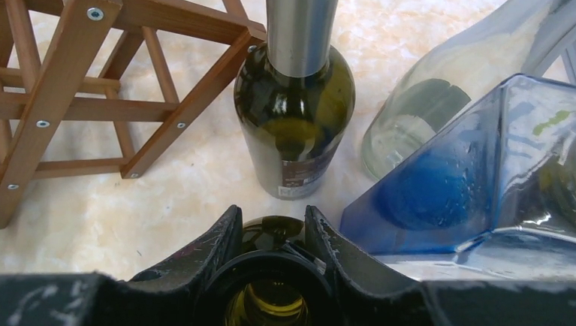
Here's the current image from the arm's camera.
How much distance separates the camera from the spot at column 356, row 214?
approx. 11in

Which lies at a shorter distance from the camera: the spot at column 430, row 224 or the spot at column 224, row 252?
the spot at column 224, row 252

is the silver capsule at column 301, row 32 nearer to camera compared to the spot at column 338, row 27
yep

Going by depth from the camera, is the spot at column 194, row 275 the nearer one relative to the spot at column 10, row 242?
yep

